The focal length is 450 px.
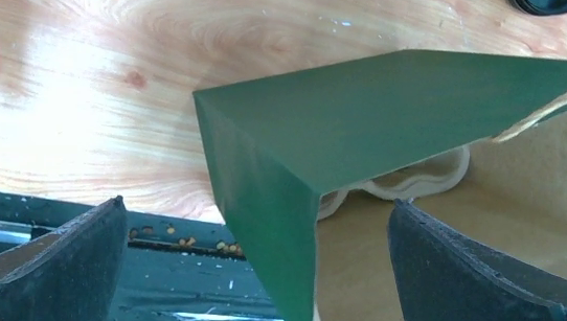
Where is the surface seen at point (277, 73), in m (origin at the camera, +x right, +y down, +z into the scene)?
(-0.006, -0.080, 0.416)

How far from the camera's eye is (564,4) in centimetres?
46.8

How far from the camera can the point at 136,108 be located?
0.38 metres

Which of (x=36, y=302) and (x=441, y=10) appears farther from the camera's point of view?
(x=441, y=10)

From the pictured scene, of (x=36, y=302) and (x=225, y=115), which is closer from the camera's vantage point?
(x=36, y=302)

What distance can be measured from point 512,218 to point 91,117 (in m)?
0.34

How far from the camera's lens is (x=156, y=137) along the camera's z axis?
1.288 feet

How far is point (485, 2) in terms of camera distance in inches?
18.62

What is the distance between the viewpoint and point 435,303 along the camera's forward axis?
4.43 inches

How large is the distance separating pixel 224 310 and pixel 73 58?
277 millimetres

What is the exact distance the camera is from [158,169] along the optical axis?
40.0cm

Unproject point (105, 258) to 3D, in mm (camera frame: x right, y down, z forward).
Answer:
(-50, 28, 125)

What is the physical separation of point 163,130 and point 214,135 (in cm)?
8.1

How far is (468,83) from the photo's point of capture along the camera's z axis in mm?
280

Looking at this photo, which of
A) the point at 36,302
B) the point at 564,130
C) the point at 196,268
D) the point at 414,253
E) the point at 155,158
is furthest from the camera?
the point at 196,268

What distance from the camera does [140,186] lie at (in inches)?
15.69

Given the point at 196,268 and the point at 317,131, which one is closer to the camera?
the point at 317,131

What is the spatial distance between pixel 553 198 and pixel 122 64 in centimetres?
34.9

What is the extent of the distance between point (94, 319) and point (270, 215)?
0.11 m

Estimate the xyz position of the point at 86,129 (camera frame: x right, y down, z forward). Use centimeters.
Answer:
(-16.6, -2.6, 37.1)

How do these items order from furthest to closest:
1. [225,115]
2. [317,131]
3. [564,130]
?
[564,130], [225,115], [317,131]

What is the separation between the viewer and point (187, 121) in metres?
0.40

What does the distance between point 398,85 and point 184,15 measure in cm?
19.0
